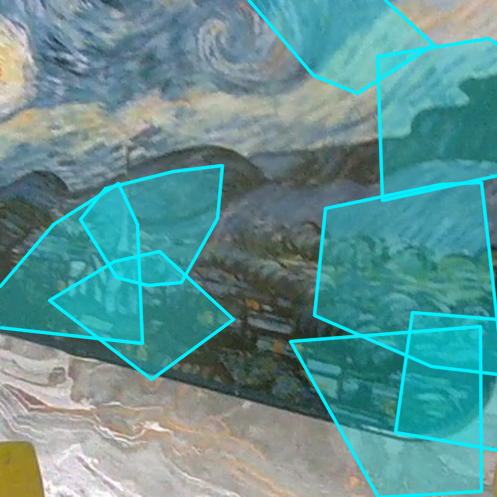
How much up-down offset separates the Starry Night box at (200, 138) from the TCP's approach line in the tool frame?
up: 42 millimetres
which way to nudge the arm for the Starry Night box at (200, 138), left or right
left
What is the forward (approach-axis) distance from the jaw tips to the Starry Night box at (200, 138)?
42 millimetres
